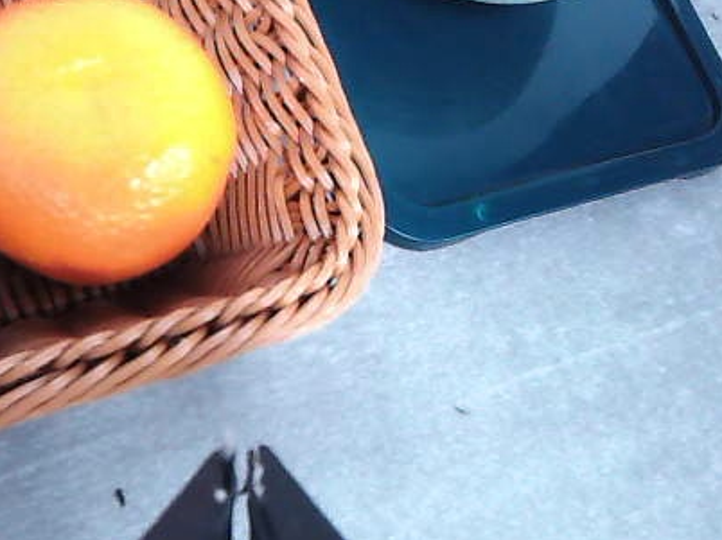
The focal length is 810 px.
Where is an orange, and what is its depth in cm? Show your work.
Position in the image: (85, 112)
Endpoints: (19, 262), (149, 4)
Size in the image = √((149 - 19)² + (262 - 4)²) = 289 px
Actual size ≈ 7.4 cm
Distance from the camera = focal length · actual size / size in the image = 810 · 7.4 / 289 = 20.7 cm
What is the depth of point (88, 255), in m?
0.199
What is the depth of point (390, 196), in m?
0.278
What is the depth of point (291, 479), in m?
0.115
